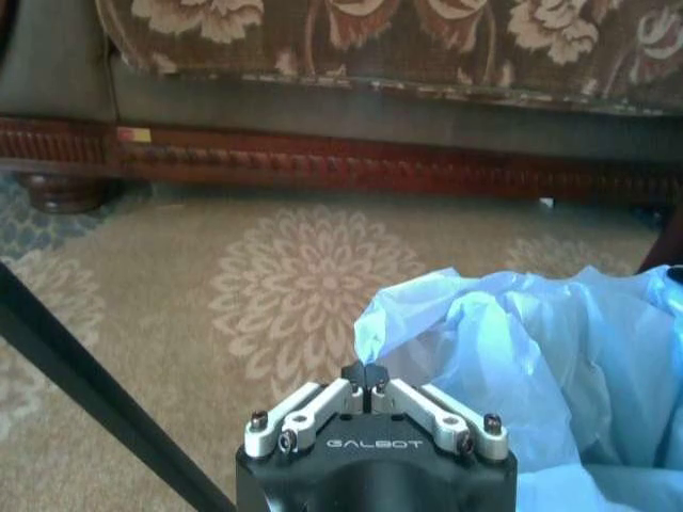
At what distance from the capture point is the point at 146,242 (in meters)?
0.706

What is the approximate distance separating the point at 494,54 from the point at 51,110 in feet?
2.605

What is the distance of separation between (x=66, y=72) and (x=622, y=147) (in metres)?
1.202

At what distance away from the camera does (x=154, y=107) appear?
0.648 meters

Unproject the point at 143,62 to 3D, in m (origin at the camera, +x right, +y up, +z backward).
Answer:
(-0.322, 0.234, -0.546)

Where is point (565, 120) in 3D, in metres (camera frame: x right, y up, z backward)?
(0.503, 0.241, -0.796)

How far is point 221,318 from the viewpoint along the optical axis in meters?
0.606

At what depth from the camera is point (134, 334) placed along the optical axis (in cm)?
56.1

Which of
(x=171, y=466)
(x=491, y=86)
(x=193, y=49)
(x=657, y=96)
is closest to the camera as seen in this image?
(x=171, y=466)

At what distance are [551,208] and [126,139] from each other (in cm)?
109.4

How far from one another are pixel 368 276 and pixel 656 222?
993 mm

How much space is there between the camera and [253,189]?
87.8 centimetres

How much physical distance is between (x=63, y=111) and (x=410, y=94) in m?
0.626

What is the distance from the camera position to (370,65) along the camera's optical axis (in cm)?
59.1

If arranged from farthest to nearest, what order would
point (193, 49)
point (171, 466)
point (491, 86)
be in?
point (491, 86) → point (193, 49) → point (171, 466)

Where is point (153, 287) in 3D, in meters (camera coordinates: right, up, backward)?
(-0.353, -0.039, -0.629)

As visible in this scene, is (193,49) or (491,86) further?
(491,86)

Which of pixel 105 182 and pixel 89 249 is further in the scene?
pixel 105 182

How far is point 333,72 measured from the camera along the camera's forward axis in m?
0.587

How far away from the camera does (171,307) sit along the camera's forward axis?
1.987 ft

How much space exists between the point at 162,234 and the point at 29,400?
321 mm

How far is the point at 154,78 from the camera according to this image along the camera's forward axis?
2.040 feet

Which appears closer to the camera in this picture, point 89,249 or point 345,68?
point 345,68
